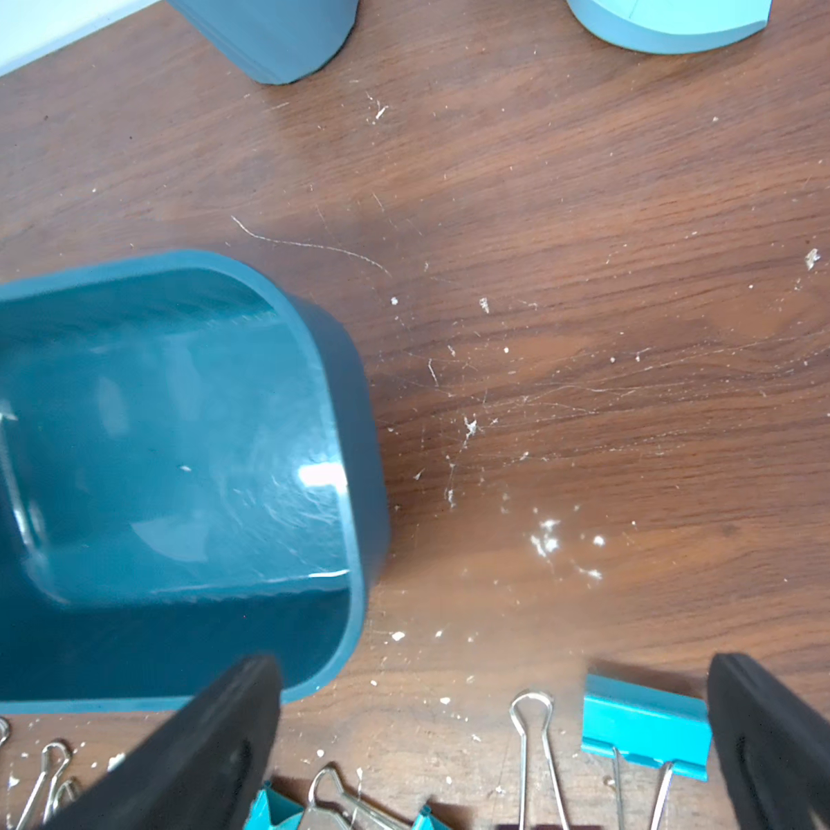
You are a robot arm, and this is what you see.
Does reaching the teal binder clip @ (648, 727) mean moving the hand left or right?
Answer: right
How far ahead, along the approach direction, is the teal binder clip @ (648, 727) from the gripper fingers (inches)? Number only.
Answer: 2.5
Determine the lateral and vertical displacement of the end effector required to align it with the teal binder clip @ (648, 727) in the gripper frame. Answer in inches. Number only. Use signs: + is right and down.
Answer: [2.9, 4.5]
